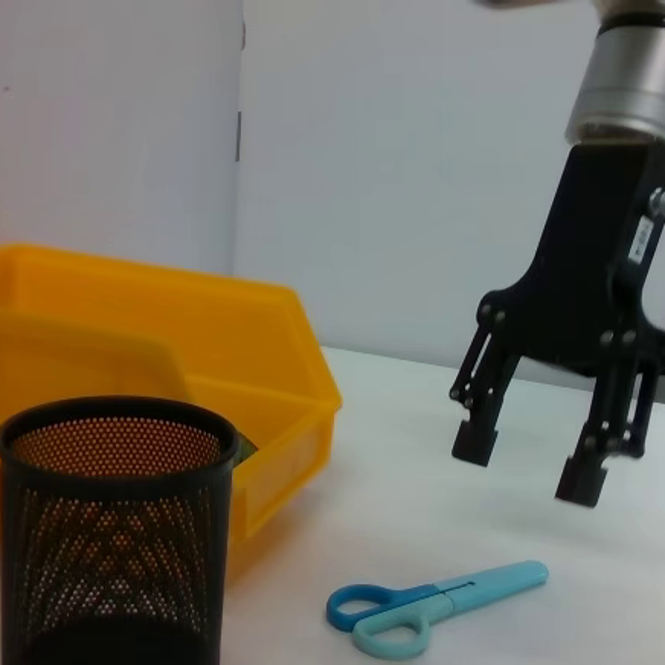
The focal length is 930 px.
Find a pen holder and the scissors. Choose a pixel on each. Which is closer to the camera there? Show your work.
Pen holder: at (113, 481), depth ≈ 29.3 cm
Scissors: at (415, 609), depth ≈ 42.1 cm
Depths: 29.3 < 42.1
Closer to the camera: pen holder
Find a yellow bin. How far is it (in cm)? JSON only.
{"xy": [8, 328], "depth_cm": 41.6}
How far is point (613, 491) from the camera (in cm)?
59.2
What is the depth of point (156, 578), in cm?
31.2
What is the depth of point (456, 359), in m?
0.850
